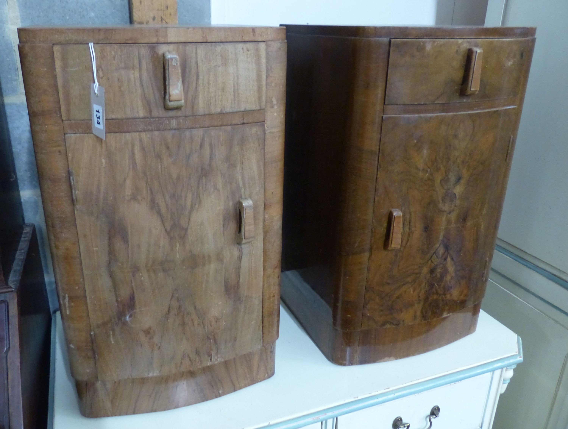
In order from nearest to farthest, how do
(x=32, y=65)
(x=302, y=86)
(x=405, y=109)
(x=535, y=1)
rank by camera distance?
(x=32, y=65) < (x=405, y=109) < (x=302, y=86) < (x=535, y=1)

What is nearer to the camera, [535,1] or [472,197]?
[472,197]

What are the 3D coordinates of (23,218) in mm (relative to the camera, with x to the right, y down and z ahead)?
(-535, 7, 969)

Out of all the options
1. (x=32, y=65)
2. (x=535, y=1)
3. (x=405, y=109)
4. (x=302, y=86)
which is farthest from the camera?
(x=535, y=1)

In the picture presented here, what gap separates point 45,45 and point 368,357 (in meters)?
0.72

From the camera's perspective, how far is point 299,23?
1093 mm

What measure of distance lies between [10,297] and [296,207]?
0.52 meters

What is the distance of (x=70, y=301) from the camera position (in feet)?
2.22

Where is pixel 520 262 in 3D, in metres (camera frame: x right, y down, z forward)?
(0.60, 0.12, 1.19)

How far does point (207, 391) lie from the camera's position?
795mm

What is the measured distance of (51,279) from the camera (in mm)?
1037

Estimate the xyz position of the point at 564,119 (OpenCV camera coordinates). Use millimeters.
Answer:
(621, -209, 1045)

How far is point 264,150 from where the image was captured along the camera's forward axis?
70cm

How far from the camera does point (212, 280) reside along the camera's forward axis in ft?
2.37

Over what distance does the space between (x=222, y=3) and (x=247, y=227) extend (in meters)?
0.59

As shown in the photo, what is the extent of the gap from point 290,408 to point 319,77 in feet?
1.83

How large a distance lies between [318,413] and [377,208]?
36 centimetres

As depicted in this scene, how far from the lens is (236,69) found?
2.08ft

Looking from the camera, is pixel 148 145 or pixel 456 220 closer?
pixel 148 145

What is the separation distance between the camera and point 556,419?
3.76 feet

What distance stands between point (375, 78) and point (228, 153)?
9.6 inches

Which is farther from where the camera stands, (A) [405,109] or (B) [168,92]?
(A) [405,109]

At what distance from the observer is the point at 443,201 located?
0.80 m
